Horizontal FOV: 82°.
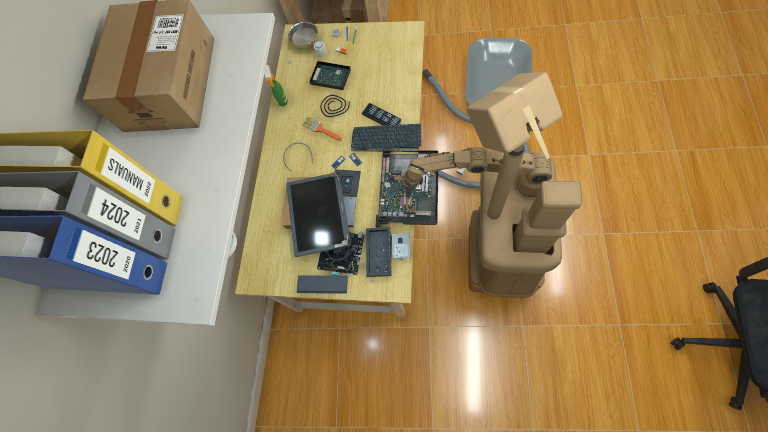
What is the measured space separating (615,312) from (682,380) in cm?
42.4

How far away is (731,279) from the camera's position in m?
2.342

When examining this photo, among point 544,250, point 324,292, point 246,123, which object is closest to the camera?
point 246,123

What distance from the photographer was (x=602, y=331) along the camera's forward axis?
2320 millimetres

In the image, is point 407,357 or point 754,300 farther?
point 407,357

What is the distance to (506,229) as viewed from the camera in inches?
65.77

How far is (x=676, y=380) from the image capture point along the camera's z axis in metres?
2.204

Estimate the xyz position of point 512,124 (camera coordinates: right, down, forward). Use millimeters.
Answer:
(307, -219, 1063)

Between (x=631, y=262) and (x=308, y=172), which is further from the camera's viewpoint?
(x=631, y=262)

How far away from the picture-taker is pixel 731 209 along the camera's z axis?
97.24 inches

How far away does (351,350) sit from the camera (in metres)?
2.421

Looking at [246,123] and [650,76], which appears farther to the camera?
[650,76]

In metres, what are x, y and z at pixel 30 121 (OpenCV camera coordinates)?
(-0.816, -0.218, 1.027)

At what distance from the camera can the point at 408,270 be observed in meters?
1.778

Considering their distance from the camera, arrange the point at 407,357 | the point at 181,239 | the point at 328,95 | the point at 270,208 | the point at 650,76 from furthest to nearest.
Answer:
the point at 650,76
the point at 407,357
the point at 328,95
the point at 270,208
the point at 181,239

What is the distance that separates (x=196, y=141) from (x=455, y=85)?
83.84 inches

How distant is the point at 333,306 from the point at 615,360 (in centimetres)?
147.1

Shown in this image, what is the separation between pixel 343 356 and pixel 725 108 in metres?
2.696

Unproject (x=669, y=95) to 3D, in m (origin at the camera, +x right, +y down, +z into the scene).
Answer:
(1.768, -0.746, 2.756)

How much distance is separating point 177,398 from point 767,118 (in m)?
3.428

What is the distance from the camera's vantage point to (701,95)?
8.967 feet

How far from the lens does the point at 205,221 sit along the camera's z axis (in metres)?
1.089

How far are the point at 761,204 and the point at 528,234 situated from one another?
6.234ft
